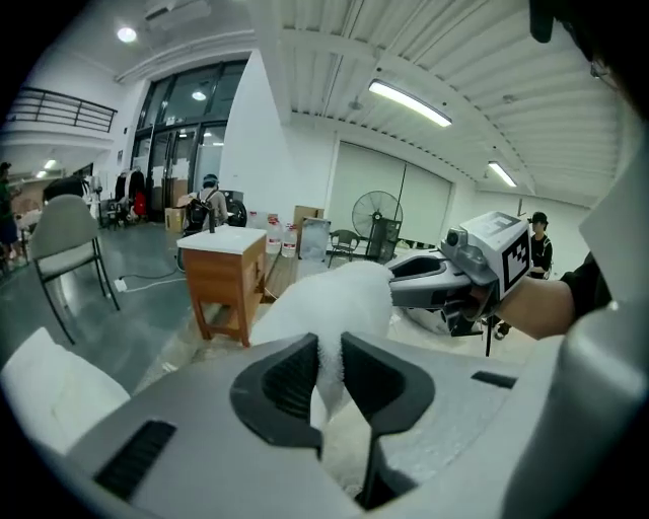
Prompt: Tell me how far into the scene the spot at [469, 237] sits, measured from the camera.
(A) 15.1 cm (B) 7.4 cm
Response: A

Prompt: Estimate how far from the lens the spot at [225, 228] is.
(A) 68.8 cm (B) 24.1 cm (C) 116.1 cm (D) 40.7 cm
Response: C

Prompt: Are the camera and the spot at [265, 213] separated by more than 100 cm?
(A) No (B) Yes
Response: B

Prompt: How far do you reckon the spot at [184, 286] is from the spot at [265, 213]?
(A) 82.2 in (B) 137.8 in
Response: A

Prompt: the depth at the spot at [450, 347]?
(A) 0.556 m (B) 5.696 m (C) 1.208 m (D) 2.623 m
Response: C

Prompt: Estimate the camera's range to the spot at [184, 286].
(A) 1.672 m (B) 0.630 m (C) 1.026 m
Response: C

